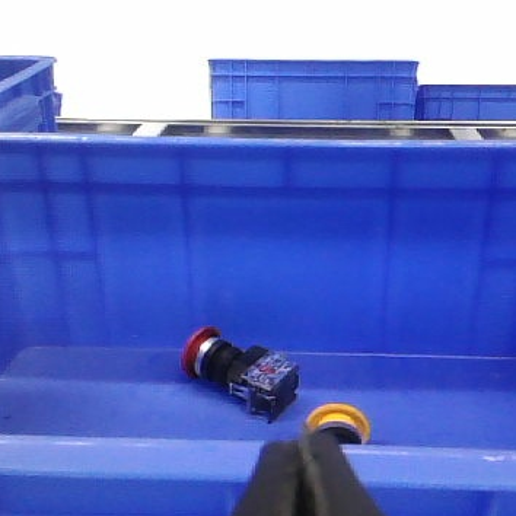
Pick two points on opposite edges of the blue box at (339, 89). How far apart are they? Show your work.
True size ≈ 41.7 cm
Edges: (212, 89), (416, 89)
Size in pixels = 416 − 212 = 204 px
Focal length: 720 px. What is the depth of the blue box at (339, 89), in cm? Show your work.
Depth = focal length × true size ÷ size in pixels = 720 × 41.7 ÷ 204 = 147.2 cm
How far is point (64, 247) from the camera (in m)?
0.501
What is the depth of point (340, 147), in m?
0.461
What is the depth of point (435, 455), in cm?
18.9
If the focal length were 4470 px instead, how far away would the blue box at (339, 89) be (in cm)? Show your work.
Depth = focal length × true size ÷ size in pixels = 4470 × 41.7 ÷ 204 = 913.7 cm
